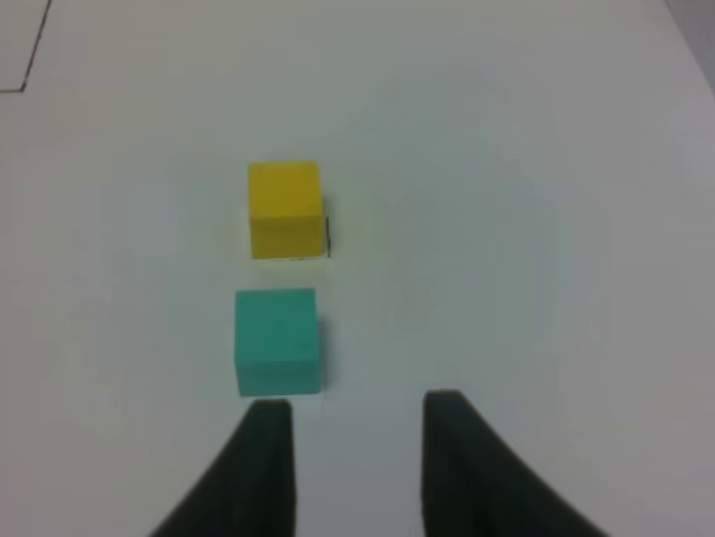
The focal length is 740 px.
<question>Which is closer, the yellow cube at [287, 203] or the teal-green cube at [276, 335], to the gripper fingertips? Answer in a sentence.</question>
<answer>It would be the teal-green cube.</answer>
